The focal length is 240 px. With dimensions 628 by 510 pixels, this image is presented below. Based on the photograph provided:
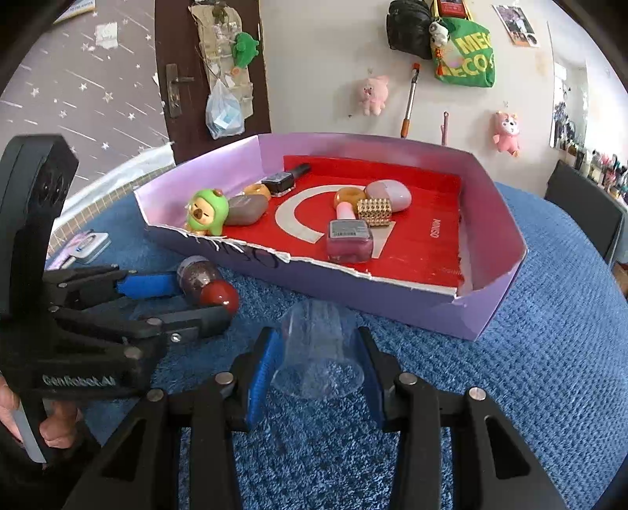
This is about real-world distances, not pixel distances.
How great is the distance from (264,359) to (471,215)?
228 millimetres

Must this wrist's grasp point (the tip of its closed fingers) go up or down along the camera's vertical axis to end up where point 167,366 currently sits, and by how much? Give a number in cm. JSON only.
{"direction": "down", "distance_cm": 2.1}

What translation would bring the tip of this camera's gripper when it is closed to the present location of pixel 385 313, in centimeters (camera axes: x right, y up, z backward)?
(3.9, 1.4, -0.4)

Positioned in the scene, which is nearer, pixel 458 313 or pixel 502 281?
pixel 502 281

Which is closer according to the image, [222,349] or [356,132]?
[222,349]

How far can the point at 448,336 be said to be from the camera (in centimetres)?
12.5

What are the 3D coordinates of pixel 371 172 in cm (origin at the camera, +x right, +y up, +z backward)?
(7.3, 13.2, -28.8)

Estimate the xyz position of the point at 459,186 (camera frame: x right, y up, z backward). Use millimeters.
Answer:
(177, 107, -242)

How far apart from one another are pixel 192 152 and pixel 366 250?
3.421 feet

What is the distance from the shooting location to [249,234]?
0.22 metres

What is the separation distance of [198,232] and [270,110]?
1.49 meters

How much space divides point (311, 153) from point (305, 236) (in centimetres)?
16.7

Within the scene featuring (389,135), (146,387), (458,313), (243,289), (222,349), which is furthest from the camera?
(389,135)

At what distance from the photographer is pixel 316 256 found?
0.19m

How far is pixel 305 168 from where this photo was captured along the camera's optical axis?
31.4cm

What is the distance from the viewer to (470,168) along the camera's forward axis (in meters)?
0.21

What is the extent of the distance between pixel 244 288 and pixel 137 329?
0.09 m

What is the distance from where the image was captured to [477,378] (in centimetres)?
10.2

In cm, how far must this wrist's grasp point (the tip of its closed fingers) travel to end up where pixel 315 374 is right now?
2.1

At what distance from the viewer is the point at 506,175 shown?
95.2 cm

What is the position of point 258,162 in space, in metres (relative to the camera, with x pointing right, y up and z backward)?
(-0.090, 0.177, -0.348)

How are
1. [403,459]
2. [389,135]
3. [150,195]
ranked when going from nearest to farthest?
[403,459]
[150,195]
[389,135]

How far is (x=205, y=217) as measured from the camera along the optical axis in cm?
19.7

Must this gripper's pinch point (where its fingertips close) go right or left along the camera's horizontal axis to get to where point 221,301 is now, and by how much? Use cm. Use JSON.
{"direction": "left", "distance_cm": 5.6}

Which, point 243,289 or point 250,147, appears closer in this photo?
point 243,289

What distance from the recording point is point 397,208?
22.1 cm

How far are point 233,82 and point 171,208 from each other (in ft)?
3.64
